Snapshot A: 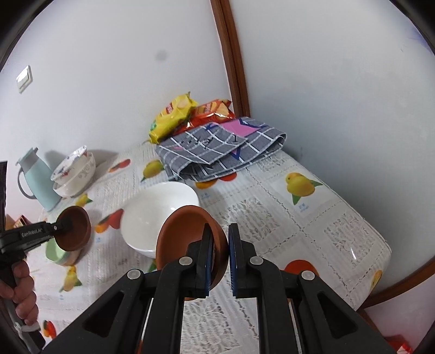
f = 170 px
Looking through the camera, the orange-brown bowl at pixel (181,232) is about 12 centimetres away.
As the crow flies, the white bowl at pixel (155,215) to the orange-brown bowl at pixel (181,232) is 15 centimetres.
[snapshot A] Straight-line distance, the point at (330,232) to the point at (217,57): 67 centimetres.
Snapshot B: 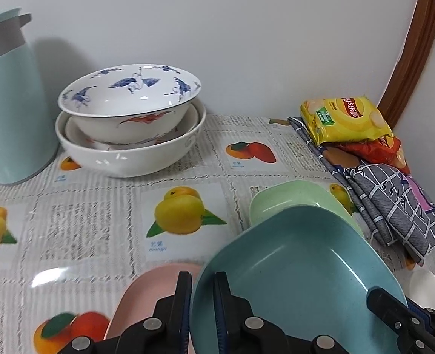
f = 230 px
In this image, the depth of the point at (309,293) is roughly 13 centimetres.
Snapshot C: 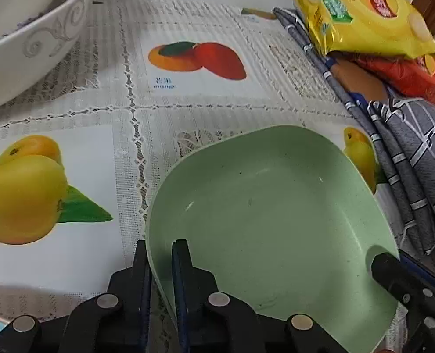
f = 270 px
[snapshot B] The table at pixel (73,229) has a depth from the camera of 21 centimetres.
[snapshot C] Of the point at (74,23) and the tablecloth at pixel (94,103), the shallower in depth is the point at (74,23).
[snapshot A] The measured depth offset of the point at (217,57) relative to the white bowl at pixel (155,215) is 25 centimetres.
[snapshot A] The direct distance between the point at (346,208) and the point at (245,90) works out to 56 centimetres.
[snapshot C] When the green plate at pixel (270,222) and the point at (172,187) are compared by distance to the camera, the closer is the point at (172,187).
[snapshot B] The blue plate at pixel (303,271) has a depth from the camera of 14 centimetres.
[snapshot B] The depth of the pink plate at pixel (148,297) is 17 centimetres.
